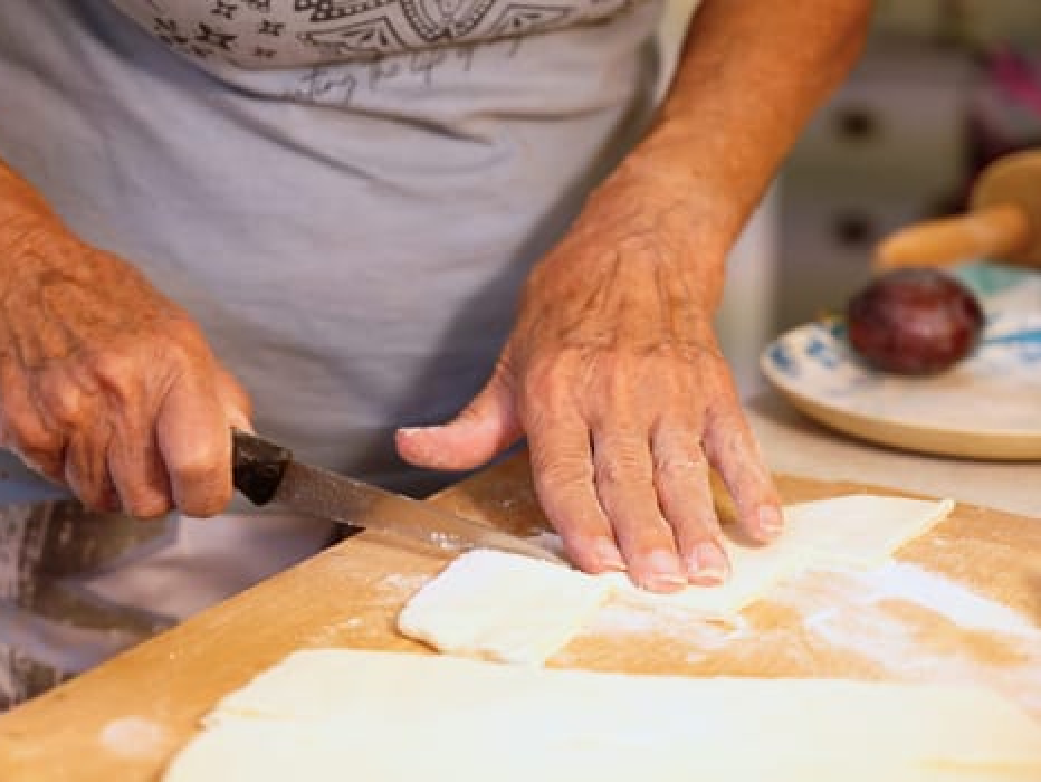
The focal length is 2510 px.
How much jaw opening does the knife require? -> 17 mm
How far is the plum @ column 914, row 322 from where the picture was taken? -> 1102 mm
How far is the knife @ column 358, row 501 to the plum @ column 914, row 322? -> 303 mm
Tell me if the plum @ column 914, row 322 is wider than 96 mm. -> no
